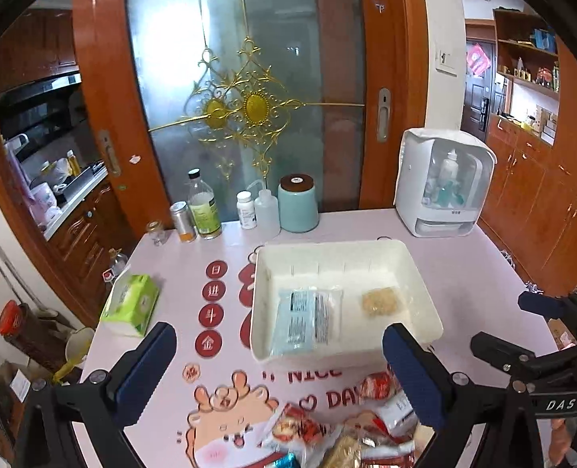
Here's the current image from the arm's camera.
The depth of the point at (106, 225) is 137cm.
The Euclidean distance from the point at (100, 217) to the point at (201, 349) measures 145cm.
In the depth comparison of the point at (201, 349) and the point at (198, 99), the closer one is the point at (201, 349).
